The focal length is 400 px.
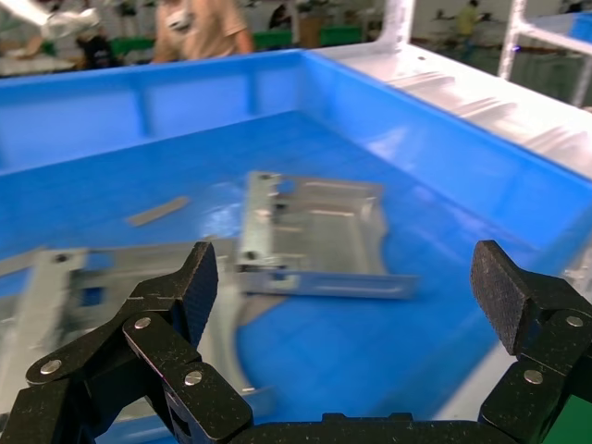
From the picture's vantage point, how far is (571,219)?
0.294m

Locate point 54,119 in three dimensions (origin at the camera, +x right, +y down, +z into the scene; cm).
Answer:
(-20.3, -8.6, 34.7)

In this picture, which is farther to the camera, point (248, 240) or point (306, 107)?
point (306, 107)

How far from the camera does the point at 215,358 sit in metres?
0.222

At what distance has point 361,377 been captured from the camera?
0.219m

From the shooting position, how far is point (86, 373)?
0.097 meters

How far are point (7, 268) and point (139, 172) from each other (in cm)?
13.3

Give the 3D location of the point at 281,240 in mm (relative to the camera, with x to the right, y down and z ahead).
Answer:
(-10, 13, 299)

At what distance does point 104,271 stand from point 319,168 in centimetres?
21.6

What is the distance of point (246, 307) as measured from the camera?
254 mm

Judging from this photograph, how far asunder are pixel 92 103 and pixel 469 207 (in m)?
0.346

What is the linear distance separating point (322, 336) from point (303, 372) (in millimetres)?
27

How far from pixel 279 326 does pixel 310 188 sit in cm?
14.0

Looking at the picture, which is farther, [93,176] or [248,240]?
[93,176]

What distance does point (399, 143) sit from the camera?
15.80 inches

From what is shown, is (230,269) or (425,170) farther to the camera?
(425,170)

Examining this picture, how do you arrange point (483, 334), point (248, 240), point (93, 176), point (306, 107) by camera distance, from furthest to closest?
point (306, 107)
point (93, 176)
point (248, 240)
point (483, 334)

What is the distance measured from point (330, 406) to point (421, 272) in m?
0.124

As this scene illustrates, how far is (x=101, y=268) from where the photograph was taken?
0.846ft

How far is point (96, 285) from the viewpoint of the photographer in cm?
24.7

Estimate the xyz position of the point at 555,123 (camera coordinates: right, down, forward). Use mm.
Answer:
(362, -137, 542)

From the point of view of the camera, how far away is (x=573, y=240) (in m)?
0.234

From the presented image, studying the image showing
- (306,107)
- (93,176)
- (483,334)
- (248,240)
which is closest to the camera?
(483,334)
